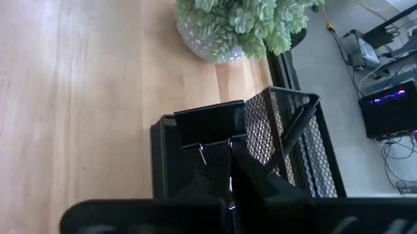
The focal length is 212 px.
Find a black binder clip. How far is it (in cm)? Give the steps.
Position in the image: (210, 124)
Edge pixels: (181, 138), (245, 125)
Span in pixels = sqrt((245 - 181)^2 + (138 - 125)^2) = 65 px
Real span ≈ 3.4 cm
Depth = focal length * real span / span in pixels = 212 * 3.4 / 65 = 11.1 cm
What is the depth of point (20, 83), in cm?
15.0
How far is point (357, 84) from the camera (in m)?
2.393
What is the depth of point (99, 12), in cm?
19.8
